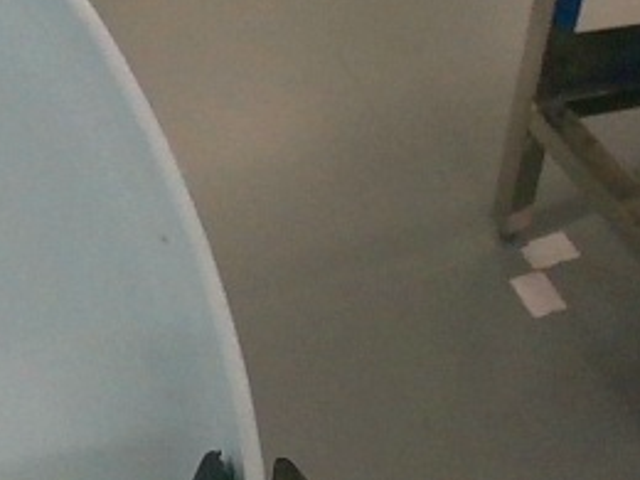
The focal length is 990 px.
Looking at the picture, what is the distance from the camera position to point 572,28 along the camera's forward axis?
1.18 meters

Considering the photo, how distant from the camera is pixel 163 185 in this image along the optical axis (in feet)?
0.29

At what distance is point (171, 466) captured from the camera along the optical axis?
0.332 ft

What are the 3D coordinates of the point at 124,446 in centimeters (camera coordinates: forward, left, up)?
(10.1, 2.0, -2.2)

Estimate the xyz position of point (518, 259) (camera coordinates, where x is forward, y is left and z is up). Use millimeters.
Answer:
(1445, -271, -30)

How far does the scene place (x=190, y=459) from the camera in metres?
0.11

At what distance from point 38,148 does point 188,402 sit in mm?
31

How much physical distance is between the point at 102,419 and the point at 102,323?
11 millimetres

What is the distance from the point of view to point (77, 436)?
0.333 ft

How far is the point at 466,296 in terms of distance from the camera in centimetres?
140.6

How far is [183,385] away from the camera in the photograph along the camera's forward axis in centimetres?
9.4

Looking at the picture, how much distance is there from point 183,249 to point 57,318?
0.02m

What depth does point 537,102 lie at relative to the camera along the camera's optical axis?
4.060 feet

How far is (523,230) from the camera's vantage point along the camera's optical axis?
1478 millimetres

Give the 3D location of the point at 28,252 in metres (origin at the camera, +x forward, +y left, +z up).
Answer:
(0.102, 0.031, -0.001)
